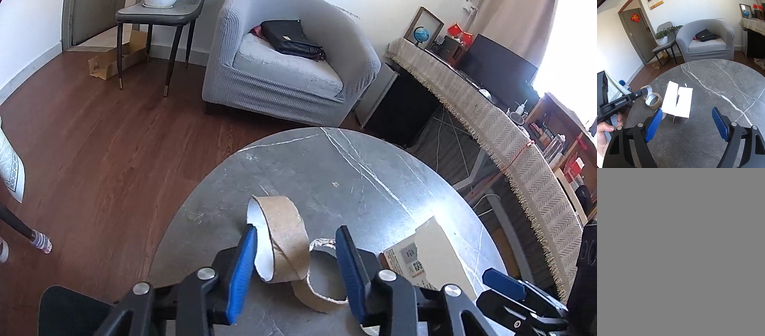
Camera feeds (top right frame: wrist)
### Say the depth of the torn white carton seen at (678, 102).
151 millimetres

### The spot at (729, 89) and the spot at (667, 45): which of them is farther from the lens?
the spot at (667, 45)

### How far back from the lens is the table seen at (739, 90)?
157 millimetres

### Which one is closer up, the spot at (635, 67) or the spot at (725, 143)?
the spot at (725, 143)

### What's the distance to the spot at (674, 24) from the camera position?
1190 millimetres

